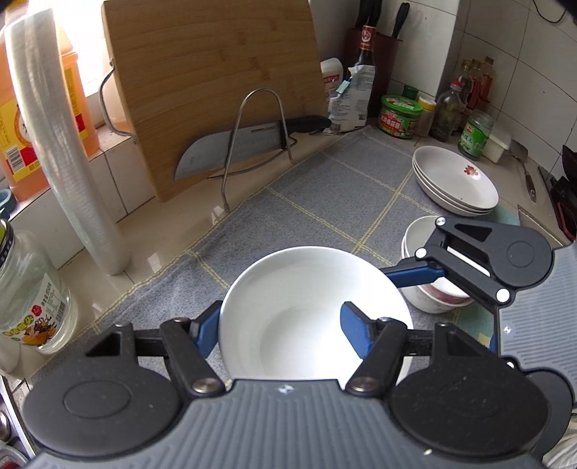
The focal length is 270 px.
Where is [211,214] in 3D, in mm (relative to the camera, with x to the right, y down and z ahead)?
(-99, -38, 351)

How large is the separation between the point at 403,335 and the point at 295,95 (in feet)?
1.33

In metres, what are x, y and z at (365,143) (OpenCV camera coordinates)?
(0.165, -0.207, 0.515)

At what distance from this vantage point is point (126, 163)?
0.984 feet

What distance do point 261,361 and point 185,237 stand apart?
22.2 centimetres

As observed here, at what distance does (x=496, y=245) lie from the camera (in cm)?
11.6

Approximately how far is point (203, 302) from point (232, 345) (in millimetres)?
141

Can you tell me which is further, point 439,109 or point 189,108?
point 439,109

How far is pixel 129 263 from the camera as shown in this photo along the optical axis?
0.957 feet

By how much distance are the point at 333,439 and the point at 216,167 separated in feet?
1.07

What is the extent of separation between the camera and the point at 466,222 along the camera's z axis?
138 millimetres

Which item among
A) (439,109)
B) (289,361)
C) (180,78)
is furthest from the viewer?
(439,109)

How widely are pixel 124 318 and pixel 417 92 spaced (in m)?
0.75

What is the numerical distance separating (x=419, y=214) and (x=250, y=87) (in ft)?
1.03

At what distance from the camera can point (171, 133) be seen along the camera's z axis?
0.26 meters

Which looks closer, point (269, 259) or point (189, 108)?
point (269, 259)

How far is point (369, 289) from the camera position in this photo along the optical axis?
0.16 meters

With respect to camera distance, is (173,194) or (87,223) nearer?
(87,223)

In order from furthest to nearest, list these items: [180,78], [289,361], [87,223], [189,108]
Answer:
1. [189,108]
2. [180,78]
3. [87,223]
4. [289,361]

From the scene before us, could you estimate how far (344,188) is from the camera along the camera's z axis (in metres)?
0.41

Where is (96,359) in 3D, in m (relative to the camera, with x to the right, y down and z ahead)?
(-0.056, 0.035, 0.060)

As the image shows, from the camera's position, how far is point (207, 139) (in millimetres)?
287

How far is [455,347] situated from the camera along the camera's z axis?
0.08 meters
